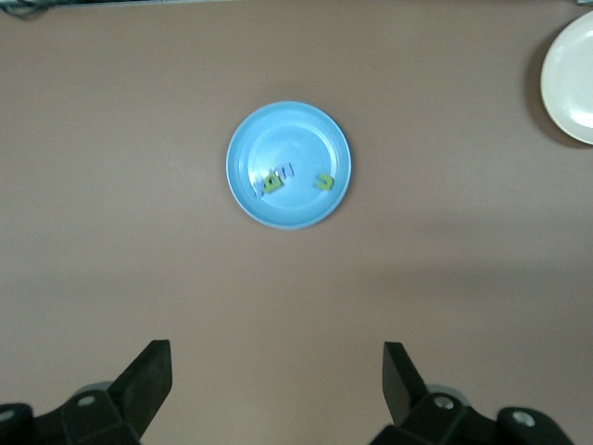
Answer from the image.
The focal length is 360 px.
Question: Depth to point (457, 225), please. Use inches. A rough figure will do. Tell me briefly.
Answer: Estimated at 23 inches.

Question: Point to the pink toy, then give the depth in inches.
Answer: The camera can't see the pink toy from here.

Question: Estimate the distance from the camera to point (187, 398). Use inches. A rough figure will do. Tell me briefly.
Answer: Depth: 25 inches.

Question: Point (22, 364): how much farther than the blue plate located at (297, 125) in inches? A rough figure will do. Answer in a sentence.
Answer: That's about 3 inches.

